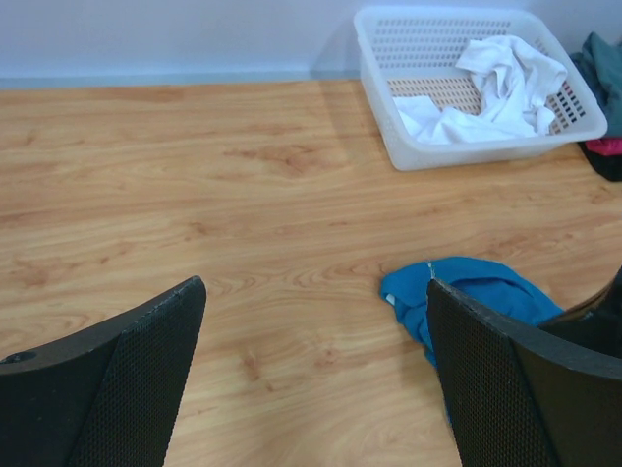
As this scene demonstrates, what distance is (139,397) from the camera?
0.310ft

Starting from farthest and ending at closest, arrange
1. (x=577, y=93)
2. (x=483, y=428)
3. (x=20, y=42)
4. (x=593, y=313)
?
(x=577, y=93) → (x=20, y=42) → (x=593, y=313) → (x=483, y=428)

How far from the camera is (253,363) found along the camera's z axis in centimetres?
42.7

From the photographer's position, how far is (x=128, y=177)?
19.44 inches

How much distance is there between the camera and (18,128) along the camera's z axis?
0.494m

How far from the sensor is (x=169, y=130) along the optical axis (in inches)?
21.08

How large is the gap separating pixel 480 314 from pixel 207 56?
1.925ft

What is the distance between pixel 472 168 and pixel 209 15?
448 millimetres

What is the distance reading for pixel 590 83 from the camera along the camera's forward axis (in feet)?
2.128

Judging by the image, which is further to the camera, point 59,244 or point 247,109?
point 247,109

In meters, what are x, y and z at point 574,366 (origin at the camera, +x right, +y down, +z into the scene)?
(0.048, 0.024, 0.068)

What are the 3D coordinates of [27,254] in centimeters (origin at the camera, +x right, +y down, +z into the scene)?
(-32.0, 2.3, 43.1)

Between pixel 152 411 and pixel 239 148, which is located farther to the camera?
pixel 239 148

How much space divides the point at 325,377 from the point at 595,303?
27.3cm

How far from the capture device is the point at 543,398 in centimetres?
7.1

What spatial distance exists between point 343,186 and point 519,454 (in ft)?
1.586

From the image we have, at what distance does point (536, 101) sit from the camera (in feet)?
2.033

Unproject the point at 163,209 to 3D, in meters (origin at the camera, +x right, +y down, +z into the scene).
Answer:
(-0.185, -0.030, 0.484)

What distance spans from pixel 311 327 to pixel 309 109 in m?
0.336

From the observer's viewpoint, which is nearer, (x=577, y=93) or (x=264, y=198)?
(x=264, y=198)

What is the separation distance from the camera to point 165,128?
536 mm

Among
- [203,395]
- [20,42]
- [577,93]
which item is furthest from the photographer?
[577,93]

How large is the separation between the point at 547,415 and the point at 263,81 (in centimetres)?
62.0
